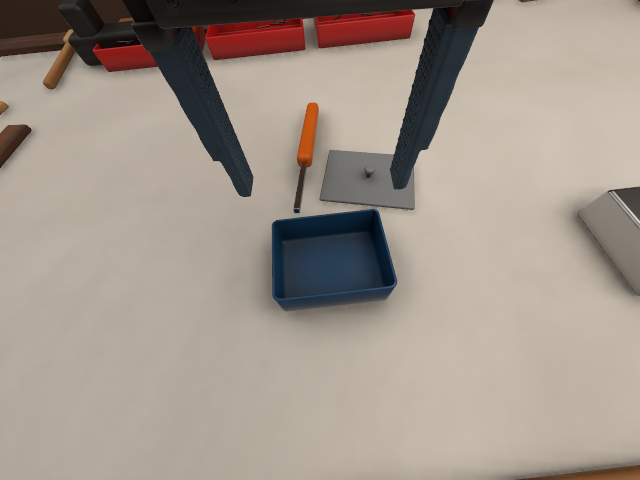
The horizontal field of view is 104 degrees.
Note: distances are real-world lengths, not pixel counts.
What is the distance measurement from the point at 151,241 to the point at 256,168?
0.190m

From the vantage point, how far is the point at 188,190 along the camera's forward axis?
1.301 feet

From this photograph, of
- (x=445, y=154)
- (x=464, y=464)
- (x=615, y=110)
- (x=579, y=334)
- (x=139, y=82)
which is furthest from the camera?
(x=139, y=82)

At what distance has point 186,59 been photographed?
0.129m

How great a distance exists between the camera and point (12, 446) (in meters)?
0.247

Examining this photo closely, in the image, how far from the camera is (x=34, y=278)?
335 millimetres

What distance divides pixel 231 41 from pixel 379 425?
746 mm

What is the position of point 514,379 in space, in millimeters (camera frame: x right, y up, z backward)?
(197, -141, -252)

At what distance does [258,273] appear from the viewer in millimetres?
322

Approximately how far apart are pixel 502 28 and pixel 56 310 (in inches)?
39.56

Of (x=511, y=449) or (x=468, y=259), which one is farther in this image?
(x=468, y=259)

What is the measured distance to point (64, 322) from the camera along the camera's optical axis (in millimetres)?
304

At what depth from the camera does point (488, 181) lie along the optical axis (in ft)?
1.228

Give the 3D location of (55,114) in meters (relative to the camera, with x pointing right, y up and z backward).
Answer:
(-0.549, 0.260, -0.516)

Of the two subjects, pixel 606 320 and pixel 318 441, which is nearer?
pixel 318 441

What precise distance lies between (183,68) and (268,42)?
22.27 inches

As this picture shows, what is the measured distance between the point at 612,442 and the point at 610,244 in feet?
0.697

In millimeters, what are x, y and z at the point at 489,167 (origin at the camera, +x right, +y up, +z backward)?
(264, 113, -387)

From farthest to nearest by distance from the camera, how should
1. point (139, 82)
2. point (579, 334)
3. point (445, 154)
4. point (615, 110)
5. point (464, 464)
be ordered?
point (139, 82)
point (615, 110)
point (445, 154)
point (579, 334)
point (464, 464)

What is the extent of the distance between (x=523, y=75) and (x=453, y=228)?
1.367 feet

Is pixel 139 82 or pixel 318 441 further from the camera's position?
pixel 139 82

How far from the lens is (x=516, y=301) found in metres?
0.288

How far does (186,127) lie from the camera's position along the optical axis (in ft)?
1.553
